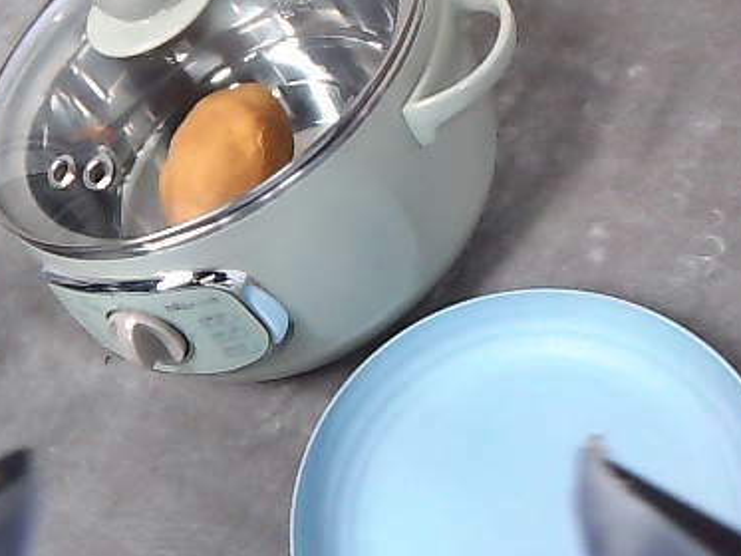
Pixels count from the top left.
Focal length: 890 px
left/right + up/down from the gripper's centerline to the empty light-blue plate @ 543,521
(Unit: m) Roughly is fine.

0.10m to the right, 0.15m down.

Figure out whether the tan-orange potato @ 223,149 lies left or right of the hand.

Left.

In the direction the fingers point, how far is the tan-orange potato @ 223,149 ahead of the jaws (m)? Roughly is fine.

Approx. 0.31m.

Tell me whether the jaws would still fall short of the empty light-blue plate @ 543,521 once pushed 0.3m along their axis.

No.

